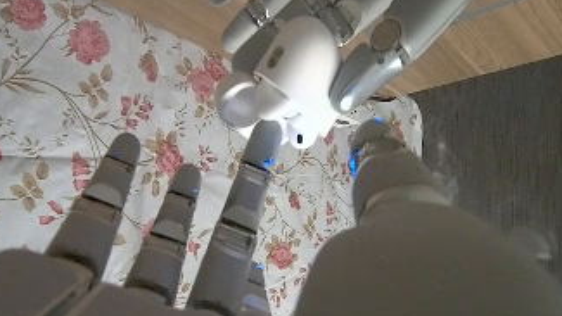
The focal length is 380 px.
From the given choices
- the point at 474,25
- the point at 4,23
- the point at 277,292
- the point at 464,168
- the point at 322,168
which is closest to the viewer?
the point at 4,23

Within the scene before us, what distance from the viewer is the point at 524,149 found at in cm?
170.0

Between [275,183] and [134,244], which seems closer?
[134,244]

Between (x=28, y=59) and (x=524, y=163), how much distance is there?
178.1cm

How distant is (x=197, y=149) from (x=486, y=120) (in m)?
1.36

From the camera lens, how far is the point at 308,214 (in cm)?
90.8

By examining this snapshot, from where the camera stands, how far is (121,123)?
25.12 inches

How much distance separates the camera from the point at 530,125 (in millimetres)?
1698

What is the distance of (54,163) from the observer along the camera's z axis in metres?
0.57

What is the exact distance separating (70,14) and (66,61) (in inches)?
2.61

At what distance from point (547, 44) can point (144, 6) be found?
2.111 feet

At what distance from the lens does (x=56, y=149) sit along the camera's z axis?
56.9 centimetres

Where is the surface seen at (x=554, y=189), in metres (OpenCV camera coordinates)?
(1.063, 0.128, 1.624)

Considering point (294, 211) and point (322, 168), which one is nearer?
point (294, 211)

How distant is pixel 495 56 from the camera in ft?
2.38

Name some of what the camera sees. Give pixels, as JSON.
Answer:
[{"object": "case", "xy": [279, 69]}]

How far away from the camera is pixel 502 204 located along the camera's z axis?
1709 millimetres

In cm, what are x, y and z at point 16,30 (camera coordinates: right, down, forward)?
(-38.5, -16.9, 55.4)
